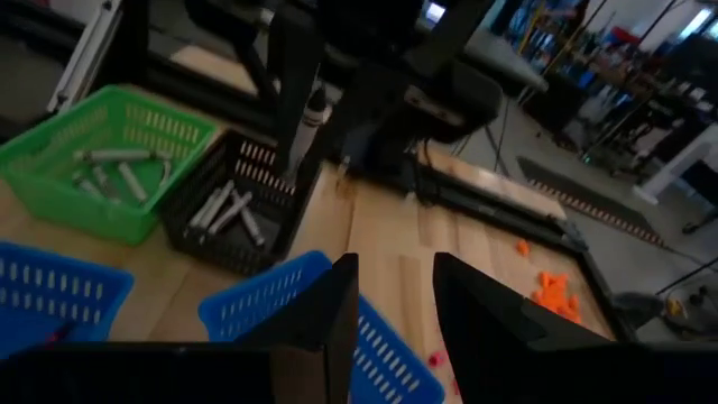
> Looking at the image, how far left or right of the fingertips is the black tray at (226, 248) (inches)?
4.9 inches left
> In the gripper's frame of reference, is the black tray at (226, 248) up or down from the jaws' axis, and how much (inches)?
3.3 inches down
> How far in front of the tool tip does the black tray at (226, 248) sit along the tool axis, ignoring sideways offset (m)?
0.174 metres
